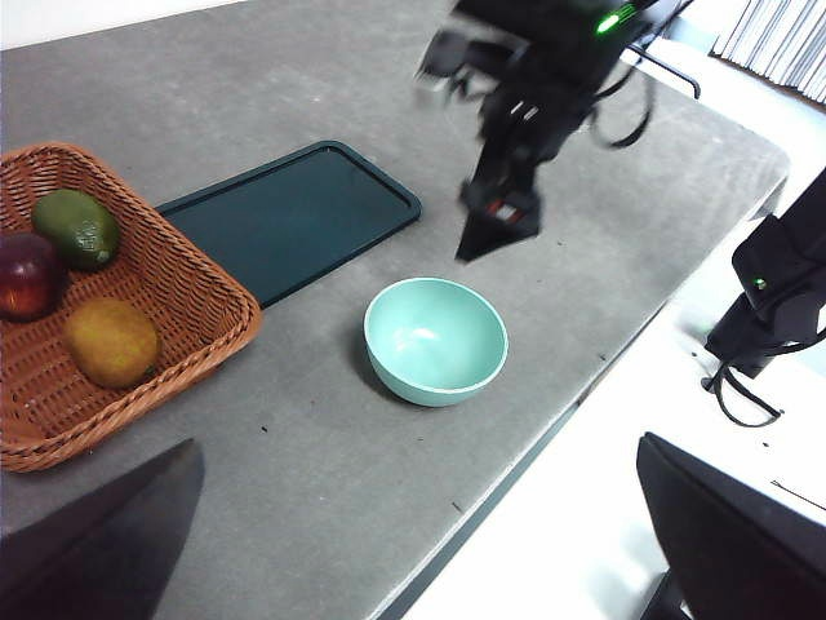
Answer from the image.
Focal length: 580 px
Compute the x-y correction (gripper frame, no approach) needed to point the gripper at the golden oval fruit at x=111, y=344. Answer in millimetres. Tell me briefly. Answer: Shift 222 millimetres to the left and 98 millimetres down.
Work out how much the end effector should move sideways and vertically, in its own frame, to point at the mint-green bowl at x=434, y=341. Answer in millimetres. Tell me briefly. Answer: Go 10 millimetres to the right and 143 millimetres down.
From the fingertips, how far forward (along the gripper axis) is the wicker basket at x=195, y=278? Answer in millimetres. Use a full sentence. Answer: Only counting the approach direction, the wicker basket at x=195, y=278 is forward of the fingertip plane by 347 millimetres.
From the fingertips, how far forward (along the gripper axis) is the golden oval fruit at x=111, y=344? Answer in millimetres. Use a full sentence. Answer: Only counting the approach direction, the golden oval fruit at x=111, y=344 is forward of the fingertip plane by 279 millimetres.
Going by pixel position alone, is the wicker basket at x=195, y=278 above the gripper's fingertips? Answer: Yes.
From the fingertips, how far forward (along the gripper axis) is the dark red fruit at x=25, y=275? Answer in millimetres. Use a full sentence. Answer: Only counting the approach direction, the dark red fruit at x=25, y=275 is forward of the fingertip plane by 314 millimetres.
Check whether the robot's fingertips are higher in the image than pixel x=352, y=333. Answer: No.
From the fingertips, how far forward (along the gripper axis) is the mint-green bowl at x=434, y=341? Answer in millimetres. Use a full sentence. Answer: Only counting the approach direction, the mint-green bowl at x=434, y=341 is forward of the fingertip plane by 386 millimetres.
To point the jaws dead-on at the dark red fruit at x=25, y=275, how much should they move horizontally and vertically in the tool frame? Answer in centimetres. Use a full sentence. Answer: The gripper should go 29.6 centimetres to the left and 5.8 centimetres down.
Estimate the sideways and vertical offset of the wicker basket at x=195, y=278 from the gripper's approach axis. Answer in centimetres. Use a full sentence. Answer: It's 18.4 centimetres to the left and 7.0 centimetres down in the gripper's frame.
